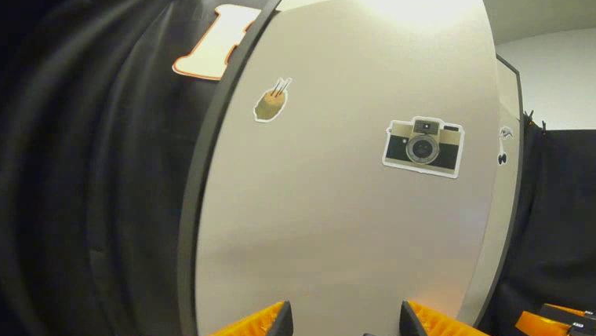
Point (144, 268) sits 49.7 cm from the camera.
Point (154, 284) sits 49.9 cm from the camera.
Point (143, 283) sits 49.3 cm from the camera.
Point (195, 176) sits 23.8 cm from the camera.
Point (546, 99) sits 104.9 cm from the camera.
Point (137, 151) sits 51.1 cm from the camera.
